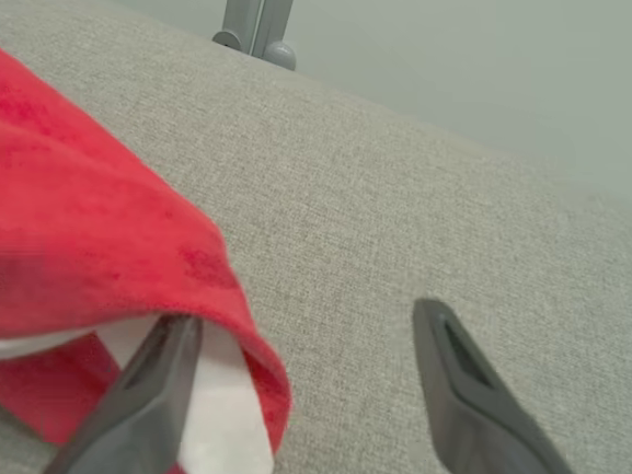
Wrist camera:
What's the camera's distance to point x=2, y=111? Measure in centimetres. Approximately 12.4cm.
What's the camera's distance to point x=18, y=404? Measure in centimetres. Approximately 11.7cm.
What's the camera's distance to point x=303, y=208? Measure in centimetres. Approximately 22.5cm.
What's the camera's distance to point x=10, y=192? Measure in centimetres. Approximately 9.6cm.
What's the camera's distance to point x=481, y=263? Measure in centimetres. Approximately 24.0cm.
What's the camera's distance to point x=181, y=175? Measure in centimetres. Approximately 21.3cm.
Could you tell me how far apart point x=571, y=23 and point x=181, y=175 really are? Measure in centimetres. Approximately 52.9cm.
